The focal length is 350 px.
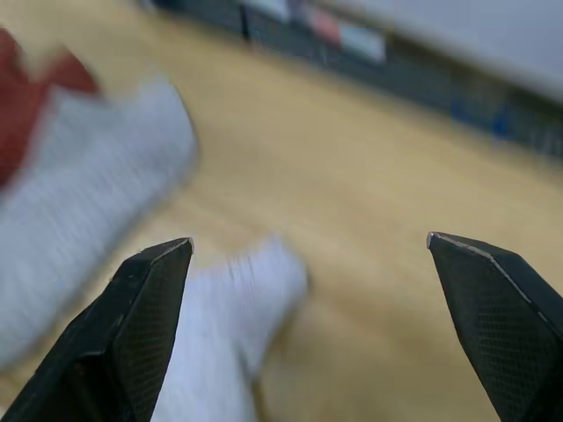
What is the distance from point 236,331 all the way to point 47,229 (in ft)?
0.426

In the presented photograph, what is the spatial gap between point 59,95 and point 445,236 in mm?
248

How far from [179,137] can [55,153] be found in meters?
0.080

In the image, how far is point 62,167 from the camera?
209 millimetres

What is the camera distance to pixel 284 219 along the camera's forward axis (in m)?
0.196

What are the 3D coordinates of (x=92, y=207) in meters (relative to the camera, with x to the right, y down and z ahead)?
(-0.112, 0.000, 0.199)

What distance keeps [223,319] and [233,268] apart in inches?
1.03

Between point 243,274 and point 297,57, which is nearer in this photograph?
point 243,274

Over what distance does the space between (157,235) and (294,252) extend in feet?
0.261

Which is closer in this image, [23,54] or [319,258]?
[319,258]

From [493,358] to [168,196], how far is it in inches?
6.99

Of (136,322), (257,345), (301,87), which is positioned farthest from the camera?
(301,87)

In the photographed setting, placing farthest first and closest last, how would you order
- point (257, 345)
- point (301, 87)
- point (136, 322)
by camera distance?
point (301, 87), point (257, 345), point (136, 322)

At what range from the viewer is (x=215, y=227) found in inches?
7.78

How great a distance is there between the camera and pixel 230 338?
161mm

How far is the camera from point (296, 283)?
178 millimetres

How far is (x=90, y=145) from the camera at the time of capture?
0.214m

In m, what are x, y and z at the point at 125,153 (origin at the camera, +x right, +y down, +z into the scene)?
(-0.098, -0.034, 0.211)

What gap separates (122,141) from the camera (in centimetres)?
21.4

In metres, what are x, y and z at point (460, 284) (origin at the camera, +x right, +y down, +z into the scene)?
(0.046, 0.020, 0.087)

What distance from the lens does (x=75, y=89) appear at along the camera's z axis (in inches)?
8.90

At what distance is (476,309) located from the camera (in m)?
0.079

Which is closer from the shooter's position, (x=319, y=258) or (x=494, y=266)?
(x=494, y=266)
